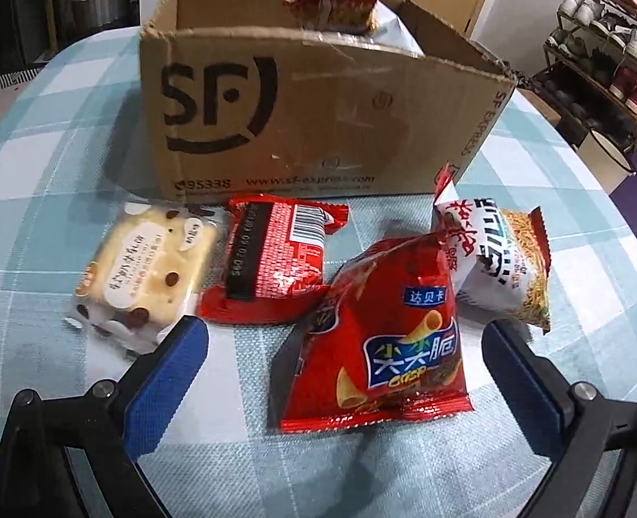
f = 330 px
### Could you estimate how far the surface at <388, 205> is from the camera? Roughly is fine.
approximately 244mm

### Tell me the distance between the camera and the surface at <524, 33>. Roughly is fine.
approximately 1719mm

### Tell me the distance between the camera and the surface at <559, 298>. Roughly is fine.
approximately 223mm

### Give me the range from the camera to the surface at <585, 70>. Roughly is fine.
approximately 1148mm

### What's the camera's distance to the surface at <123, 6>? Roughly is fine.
approximately 1262mm

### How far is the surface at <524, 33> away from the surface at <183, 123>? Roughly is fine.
approximately 2798mm

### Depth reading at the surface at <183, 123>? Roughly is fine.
approximately 146mm

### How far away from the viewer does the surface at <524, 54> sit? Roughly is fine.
approximately 1789mm

